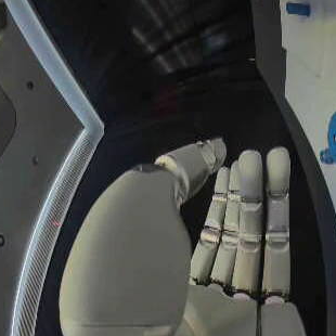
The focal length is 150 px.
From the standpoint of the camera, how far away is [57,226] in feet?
4.06

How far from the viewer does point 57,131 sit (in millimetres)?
1385

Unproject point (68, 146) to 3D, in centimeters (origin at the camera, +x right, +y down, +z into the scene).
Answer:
(-113.3, -22.9, 148.6)

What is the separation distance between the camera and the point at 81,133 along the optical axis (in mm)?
1644

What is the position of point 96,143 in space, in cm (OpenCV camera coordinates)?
(-92.0, -27.1, 177.3)

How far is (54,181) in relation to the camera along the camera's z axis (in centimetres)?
130.8

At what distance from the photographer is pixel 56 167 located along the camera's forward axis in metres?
1.35

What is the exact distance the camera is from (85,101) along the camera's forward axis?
171.5cm

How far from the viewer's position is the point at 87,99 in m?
1.74

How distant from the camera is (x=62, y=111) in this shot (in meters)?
1.43

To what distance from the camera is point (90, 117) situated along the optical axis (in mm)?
1771
